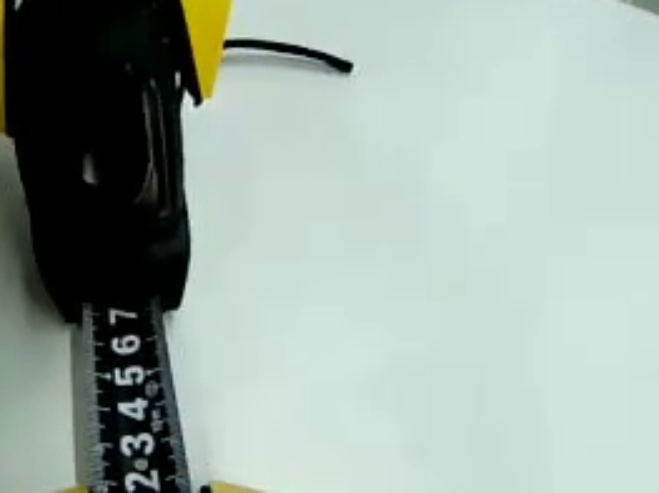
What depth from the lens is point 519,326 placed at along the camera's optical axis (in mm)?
192

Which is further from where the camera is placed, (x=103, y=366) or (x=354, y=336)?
(x=354, y=336)

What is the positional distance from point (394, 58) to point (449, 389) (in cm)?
21.8

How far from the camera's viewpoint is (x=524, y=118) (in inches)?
11.85

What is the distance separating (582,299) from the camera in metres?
0.210

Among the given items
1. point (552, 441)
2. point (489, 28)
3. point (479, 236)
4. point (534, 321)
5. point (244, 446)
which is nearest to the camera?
point (244, 446)

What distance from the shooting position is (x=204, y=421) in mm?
140

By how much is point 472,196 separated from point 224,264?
4.75 inches

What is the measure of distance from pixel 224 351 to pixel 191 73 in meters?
0.085

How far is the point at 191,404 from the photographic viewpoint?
14.3 centimetres

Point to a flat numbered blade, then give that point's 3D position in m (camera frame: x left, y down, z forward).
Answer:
[134, 406], at (0.047, 0.041, 0.121)

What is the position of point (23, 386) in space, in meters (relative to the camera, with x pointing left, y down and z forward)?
(0.086, 0.042, 0.131)

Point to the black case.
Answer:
(101, 158)

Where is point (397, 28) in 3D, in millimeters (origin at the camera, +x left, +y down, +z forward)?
(-55, -149, 352)

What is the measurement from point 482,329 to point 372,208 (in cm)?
6.6

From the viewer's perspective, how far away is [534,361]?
0.598 feet

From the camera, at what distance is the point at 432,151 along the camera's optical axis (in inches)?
10.00

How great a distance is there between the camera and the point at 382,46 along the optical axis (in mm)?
325
